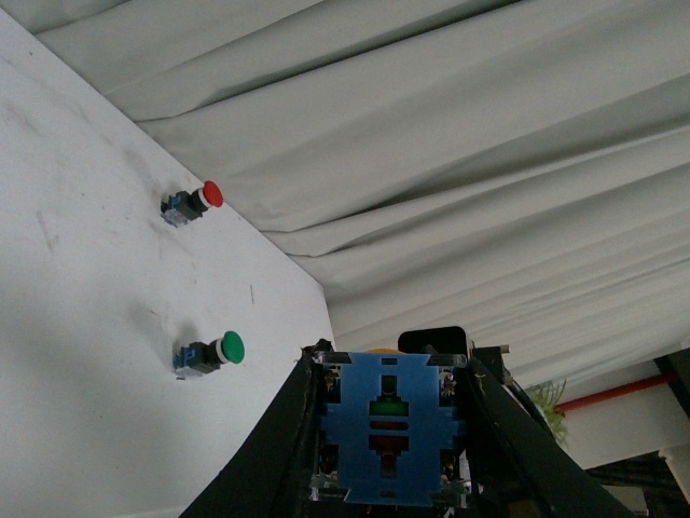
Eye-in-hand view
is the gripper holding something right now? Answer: yes, it is
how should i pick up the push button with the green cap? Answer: grip it gently by the sides of its body so you don't press the cap.
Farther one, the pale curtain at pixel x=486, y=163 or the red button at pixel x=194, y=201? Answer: pale curtain
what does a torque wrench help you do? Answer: it lets you tighten a bolt to a set torque so it's not too loose or too tight.
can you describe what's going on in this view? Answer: a dark gripper is holding a part with a blue plastic back beside a scuffed white surface. two push buttons, one red and one green, rest on that surface. a pale curtain hangs behind, with a bit of greenery and a red bar off to the side.
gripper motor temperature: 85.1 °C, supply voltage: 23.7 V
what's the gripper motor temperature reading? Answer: 85.1 °C
